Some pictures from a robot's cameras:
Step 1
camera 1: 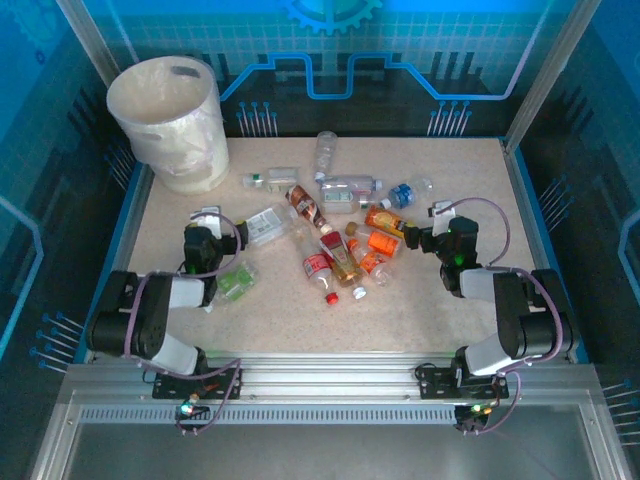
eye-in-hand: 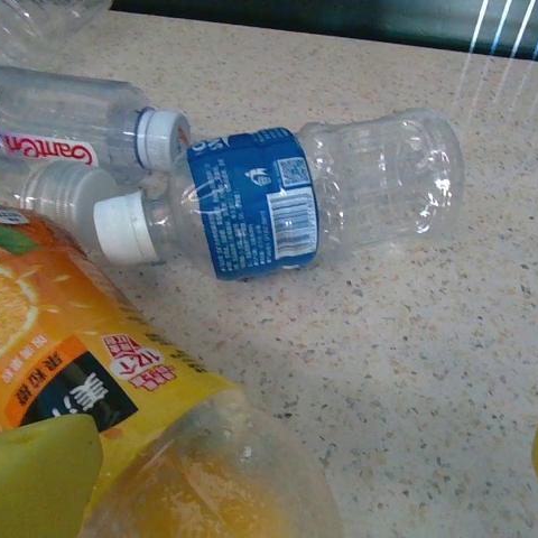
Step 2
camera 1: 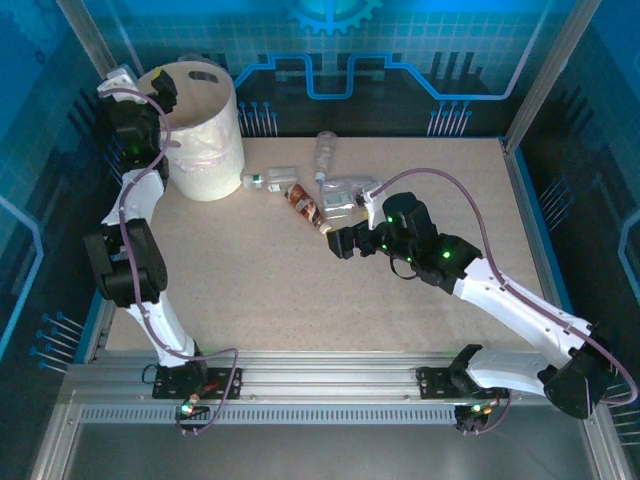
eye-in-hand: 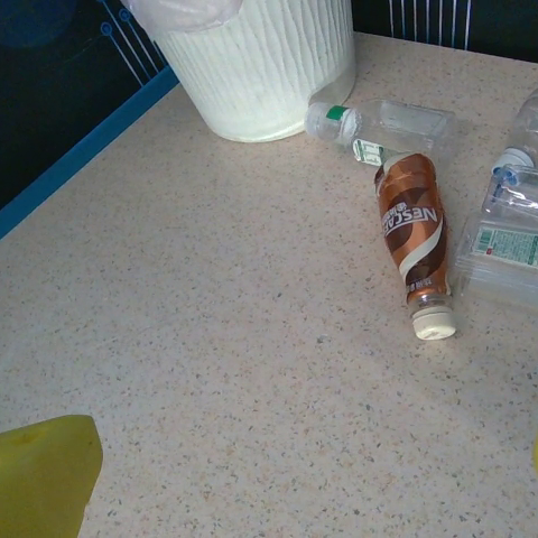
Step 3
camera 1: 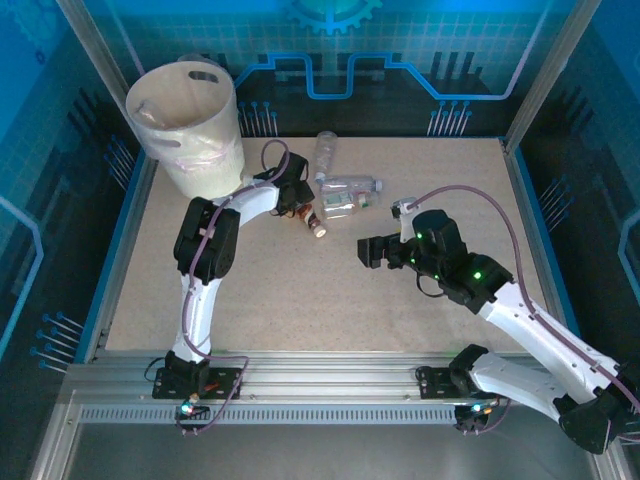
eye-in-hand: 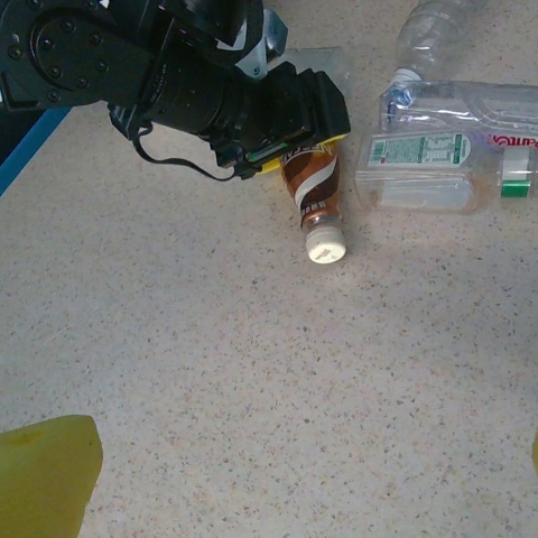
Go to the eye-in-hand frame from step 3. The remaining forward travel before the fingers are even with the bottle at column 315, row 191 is 29.9 cm.
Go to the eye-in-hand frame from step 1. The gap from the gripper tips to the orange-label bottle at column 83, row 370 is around 7.0 cm.
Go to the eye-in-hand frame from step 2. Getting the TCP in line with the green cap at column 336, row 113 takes 2.7 cm right and 1.8 cm up.
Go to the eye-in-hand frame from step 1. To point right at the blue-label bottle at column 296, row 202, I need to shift 0.7 cm left and 1.9 cm up.
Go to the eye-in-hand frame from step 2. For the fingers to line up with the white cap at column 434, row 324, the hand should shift 9.4 cm right.
